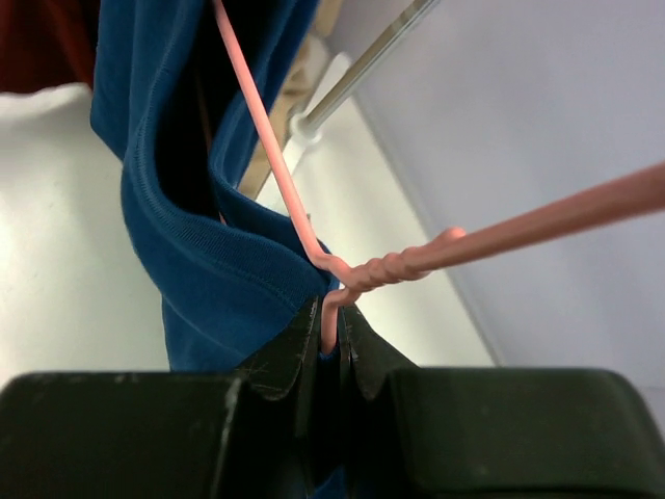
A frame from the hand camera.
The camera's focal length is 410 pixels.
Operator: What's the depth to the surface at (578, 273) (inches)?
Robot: The camera is 24.6 inches from the surface at (578, 273).
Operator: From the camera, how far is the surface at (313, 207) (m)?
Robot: 0.638 metres from the camera.
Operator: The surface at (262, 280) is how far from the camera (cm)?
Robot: I'd estimate 15.6 centimetres.
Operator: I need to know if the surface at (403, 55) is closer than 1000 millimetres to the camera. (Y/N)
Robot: Y.
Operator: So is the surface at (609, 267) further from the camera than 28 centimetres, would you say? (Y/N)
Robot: Y.
